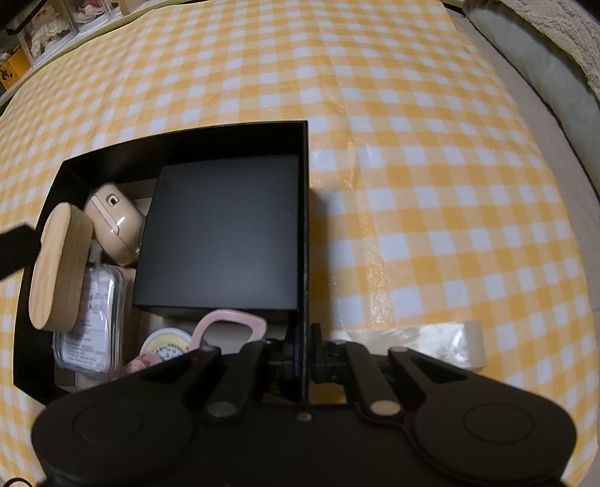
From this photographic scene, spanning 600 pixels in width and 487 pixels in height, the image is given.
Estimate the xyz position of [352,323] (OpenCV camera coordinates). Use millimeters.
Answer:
(28, 38, 171)

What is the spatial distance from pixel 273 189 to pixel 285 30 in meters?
0.299

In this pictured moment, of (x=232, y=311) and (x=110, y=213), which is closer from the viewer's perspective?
(x=232, y=311)

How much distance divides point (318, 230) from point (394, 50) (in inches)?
11.09

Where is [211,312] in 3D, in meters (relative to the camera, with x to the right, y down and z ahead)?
(-0.044, 0.023, 0.123)

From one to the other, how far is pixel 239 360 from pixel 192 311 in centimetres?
6.7

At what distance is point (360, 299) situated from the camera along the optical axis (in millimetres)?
176

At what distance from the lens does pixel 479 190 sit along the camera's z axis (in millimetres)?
209

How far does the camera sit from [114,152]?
0.141 metres

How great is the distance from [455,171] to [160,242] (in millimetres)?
236

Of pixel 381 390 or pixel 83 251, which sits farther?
pixel 83 251

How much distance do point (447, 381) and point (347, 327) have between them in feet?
0.339

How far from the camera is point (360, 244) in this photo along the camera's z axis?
0.620 feet

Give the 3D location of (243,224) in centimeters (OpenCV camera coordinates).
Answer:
(-3.3, -1.9, 14.0)

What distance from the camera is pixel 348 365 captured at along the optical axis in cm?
8.5

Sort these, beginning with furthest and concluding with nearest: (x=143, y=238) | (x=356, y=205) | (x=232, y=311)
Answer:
(x=356, y=205) > (x=143, y=238) > (x=232, y=311)

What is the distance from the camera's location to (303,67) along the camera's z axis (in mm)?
252

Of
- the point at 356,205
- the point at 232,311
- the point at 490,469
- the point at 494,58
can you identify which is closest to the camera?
the point at 490,469

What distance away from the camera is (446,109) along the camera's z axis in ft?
0.793

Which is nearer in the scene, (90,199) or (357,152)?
(90,199)

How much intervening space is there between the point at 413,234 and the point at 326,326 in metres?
0.090

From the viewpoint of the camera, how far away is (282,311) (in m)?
0.123

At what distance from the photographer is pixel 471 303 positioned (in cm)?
17.6
